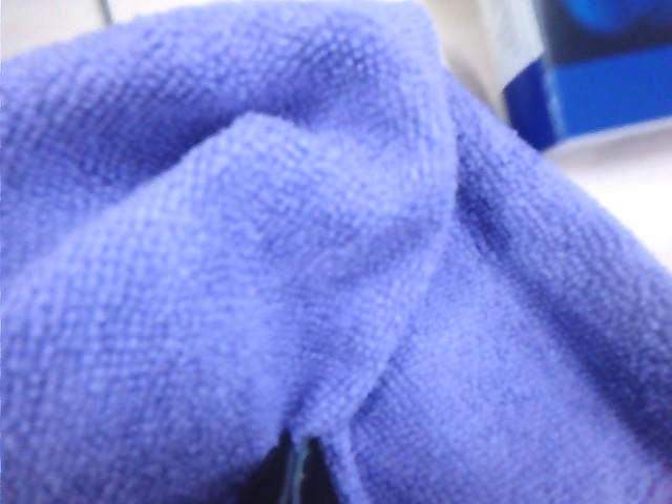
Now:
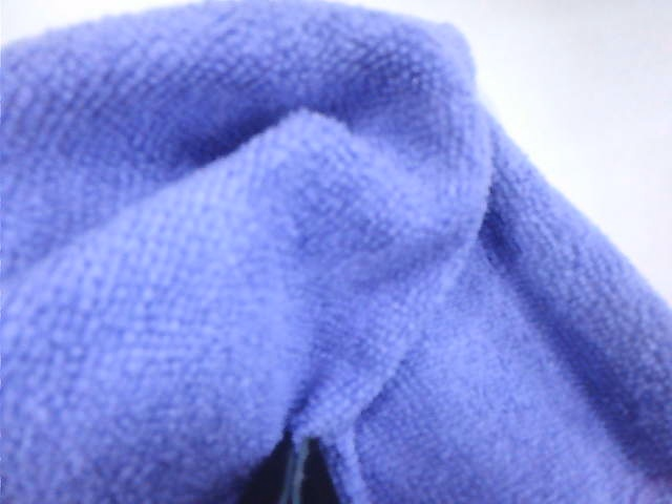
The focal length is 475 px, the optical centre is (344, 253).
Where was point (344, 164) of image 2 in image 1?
moved
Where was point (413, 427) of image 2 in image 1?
moved
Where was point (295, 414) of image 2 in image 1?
moved
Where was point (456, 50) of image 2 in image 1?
moved
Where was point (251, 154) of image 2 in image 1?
moved
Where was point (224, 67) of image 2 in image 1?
moved
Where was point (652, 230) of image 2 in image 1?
out of view
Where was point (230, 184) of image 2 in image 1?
moved
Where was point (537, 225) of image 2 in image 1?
moved
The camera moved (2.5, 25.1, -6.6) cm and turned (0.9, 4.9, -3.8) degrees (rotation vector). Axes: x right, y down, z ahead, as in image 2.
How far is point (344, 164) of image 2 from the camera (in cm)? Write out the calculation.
Same point in image 1: it moved, so can't triangulate
Depth by eye ≈ 8.5 cm
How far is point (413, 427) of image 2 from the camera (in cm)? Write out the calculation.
Same point in image 1: it moved, so can't triangulate
Depth by eye ≈ 10.3 cm
